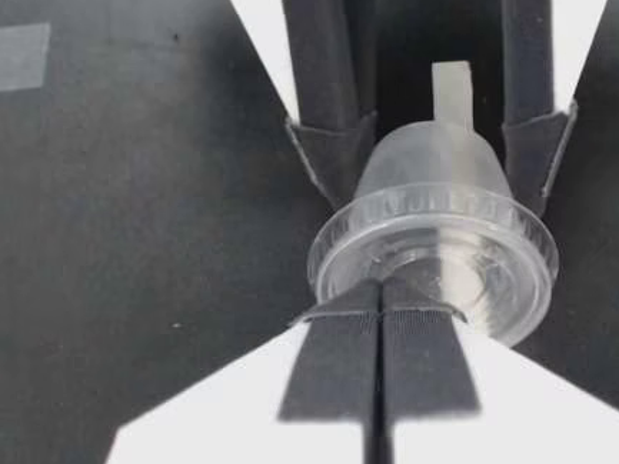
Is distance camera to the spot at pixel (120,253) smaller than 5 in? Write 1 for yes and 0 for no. 0
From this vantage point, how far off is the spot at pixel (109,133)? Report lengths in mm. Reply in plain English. Measured from the camera, the spot at pixel (109,133) is 215 mm away.
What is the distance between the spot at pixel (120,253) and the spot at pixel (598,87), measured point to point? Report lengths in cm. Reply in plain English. The distance from the spot at pixel (120,253) to the spot at pixel (598,87) is 11.1 cm.
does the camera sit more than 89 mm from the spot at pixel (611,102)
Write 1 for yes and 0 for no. 1
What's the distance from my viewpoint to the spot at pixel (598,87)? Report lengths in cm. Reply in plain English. The spot at pixel (598,87) is at a depth of 19.7 cm.
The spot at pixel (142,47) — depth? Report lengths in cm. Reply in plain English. In camera coordinates, the spot at pixel (142,47) has a depth of 22.3 cm.
